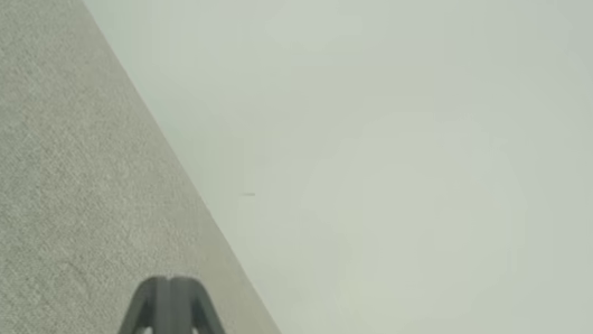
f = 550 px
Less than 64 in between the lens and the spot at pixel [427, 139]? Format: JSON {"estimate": true}
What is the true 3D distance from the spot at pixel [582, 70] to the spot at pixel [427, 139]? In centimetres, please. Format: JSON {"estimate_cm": 15.8}
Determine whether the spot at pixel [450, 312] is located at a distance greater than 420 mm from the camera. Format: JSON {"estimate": true}
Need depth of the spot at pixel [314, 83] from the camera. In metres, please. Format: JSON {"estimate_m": 0.643}
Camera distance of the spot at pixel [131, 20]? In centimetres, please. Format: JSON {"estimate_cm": 58.8}
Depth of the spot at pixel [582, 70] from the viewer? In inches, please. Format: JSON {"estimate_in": 26.3}
